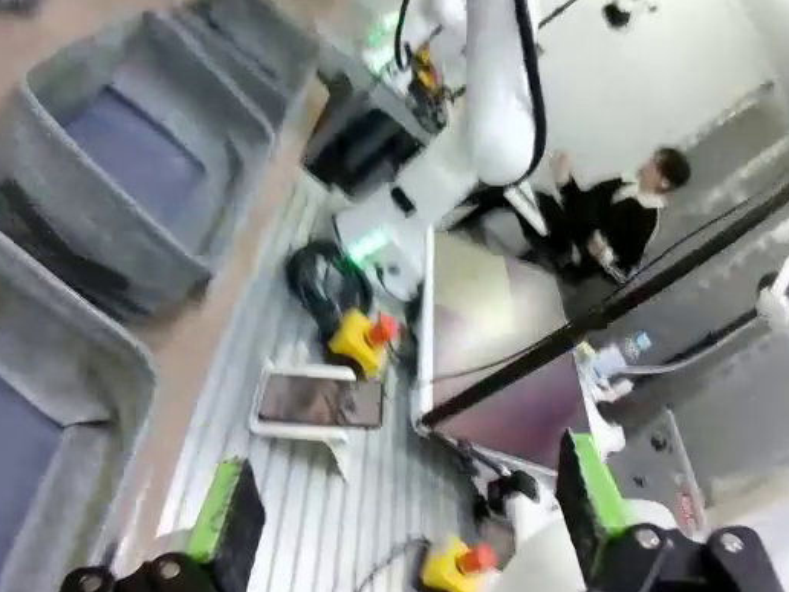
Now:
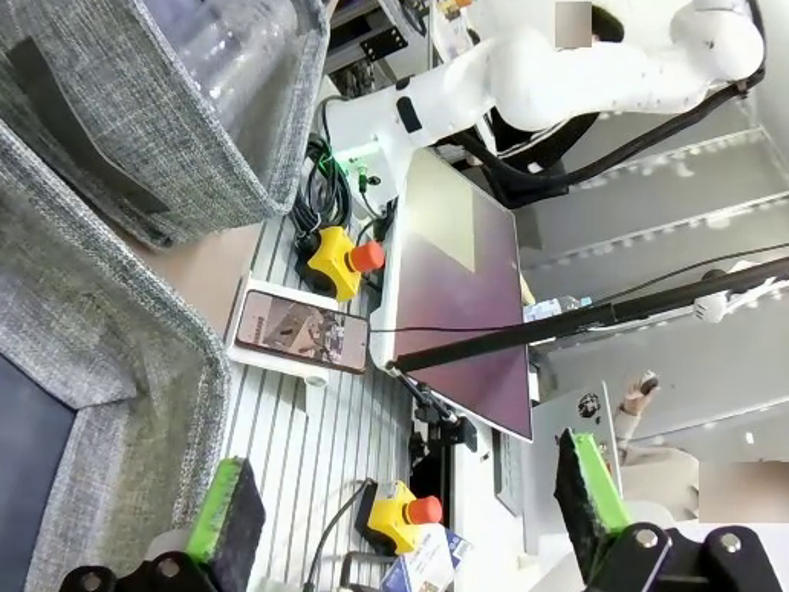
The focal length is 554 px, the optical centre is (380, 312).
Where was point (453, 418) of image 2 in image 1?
[506, 472]
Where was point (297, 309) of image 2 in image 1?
[314, 383]
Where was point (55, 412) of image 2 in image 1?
[47, 427]
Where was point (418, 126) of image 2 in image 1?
[411, 208]
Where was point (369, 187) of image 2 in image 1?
[388, 275]
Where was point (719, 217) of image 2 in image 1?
[785, 230]
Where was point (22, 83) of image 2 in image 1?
[12, 207]
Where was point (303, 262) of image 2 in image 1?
[326, 348]
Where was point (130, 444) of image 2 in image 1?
[108, 458]
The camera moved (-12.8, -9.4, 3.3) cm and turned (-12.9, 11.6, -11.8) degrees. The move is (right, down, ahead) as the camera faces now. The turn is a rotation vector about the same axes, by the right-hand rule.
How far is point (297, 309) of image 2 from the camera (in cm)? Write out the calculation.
Match in image 1: (314, 383)
Lens distortion: small
Without the rotation = (314, 383) rotated by (12.9, -11.6, 11.8) degrees = (195, 231)
Disparity in x = 195 − 297 = -102 px
Pixels from centre = 195 − 380 = -185 px
Depth = (focal length × move right − pixels from centre × move ahead) ÷ disparity = (554 × (-12.8) − (-185) × 3.3) ÷ (-102) = (-7091.2 − (-610.5)) ÷ (-102) = -6480.7 ÷ (-102) = 63.5 cm
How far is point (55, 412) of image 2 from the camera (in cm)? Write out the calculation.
Match in image 1: (47, 427)
Lens distortion: too large to triangulate
Depth by eye ≈ 24.2 cm
